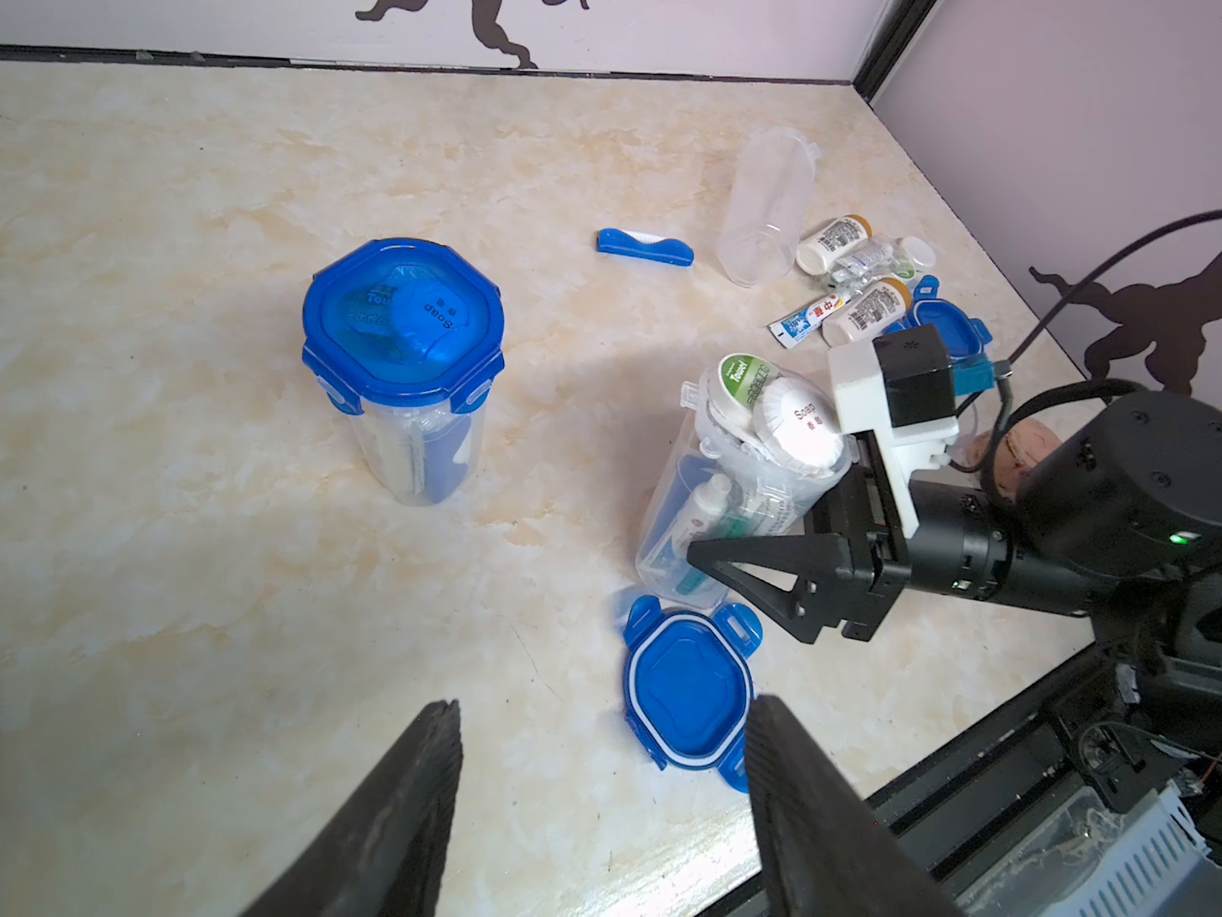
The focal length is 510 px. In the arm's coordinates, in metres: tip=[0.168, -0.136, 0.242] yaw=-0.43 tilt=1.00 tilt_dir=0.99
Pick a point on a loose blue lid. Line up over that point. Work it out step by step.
Loose blue lid: pixel (689, 689)
Spot straight below the gripper: (508, 743)
Error right in the picture ≈ 0.113 m
Error up in the picture ≈ 0.029 m
Picture right, in the arm's axes = (cos(yaw), sin(yaw)) = (cos(-0.43), sin(-0.43)) = (0.909, -0.417)
Picture up, in the arm's axes = (-sin(yaw), cos(yaw)) = (0.417, 0.909)
Move = error right × picture right + error up × picture up = 0.113 × (0.909, -0.417) + 0.029 × (0.417, 0.909) = (0.115, -0.021) m
Goal = tip + move = (0.168, -0.136) + (0.115, -0.021) = (0.283, -0.157) m
Distance to move = √(0.115² + (-0.021)²) = 0.117 m
Lined up before moving (within 0.02 m)? 0.117 ≥ 0.02, so no
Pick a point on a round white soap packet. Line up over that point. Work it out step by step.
Round white soap packet: pixel (800, 429)
Spot straight below the gripper: (508, 743)
Error right in the picture ≈ 0.111 m
Error up in the picture ≈ 0.116 m
Picture right, in the arm's axes = (cos(yaw), sin(yaw)) = (cos(-0.43), sin(-0.43)) = (0.909, -0.417)
Picture up, in the arm's axes = (-sin(yaw), cos(yaw)) = (0.417, 0.909)
Move = error right × picture right + error up × picture up = 0.111 × (0.909, -0.417) + 0.116 × (0.417, 0.909) = (0.149, 0.059) m
Goal = tip + move = (0.168, -0.136) + (0.149, 0.059) = (0.317, -0.077) m
Distance to move = √(0.149² + 0.059²) = 0.160 m
Lined up before moving (within 0.02 m)? 0.160 ≥ 0.02, so no
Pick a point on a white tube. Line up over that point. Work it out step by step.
White tube: pixel (700, 510)
Spot straight below the gripper: (508, 743)
Error right in the picture ≈ 0.082 m
Error up in the picture ≈ 0.097 m
Picture right, in the arm's axes = (cos(yaw), sin(yaw)) = (cos(-0.43), sin(-0.43)) = (0.909, -0.417)
Picture up, in the arm's axes = (-sin(yaw), cos(yaw)) = (0.417, 0.909)
Move = error right × picture right + error up × picture up = 0.082 × (0.909, -0.417) + 0.097 × (0.417, 0.909) = (0.115, 0.054) m
Goal = tip + move = (0.168, -0.136) + (0.115, 0.054) = (0.283, -0.082) m
Distance to move = √(0.115² + 0.054²) = 0.127 m
Lined up before moving (within 0.02 m)? 0.127 ≥ 0.02, so no
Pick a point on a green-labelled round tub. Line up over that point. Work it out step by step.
Green-labelled round tub: pixel (738, 376)
Spot straight below the gripper: (508, 743)
Error right in the picture ≈ 0.091 m
Error up in the picture ≈ 0.150 m
Picture right, in the arm's axes = (cos(yaw), sin(yaw)) = (cos(-0.43), sin(-0.43)) = (0.909, -0.417)
Picture up, in the arm's axes = (-sin(yaw), cos(yaw)) = (0.417, 0.909)
Move = error right × picture right + error up × picture up = 0.091 × (0.909, -0.417) + 0.150 × (0.417, 0.909) = (0.145, 0.098) m
Goal = tip + move = (0.168, -0.136) + (0.145, 0.098) = (0.313, -0.038) m
Distance to move = √(0.145² + 0.098²) = 0.175 m
Lined up before moving (within 0.02 m)? 0.175 ≥ 0.02, so no
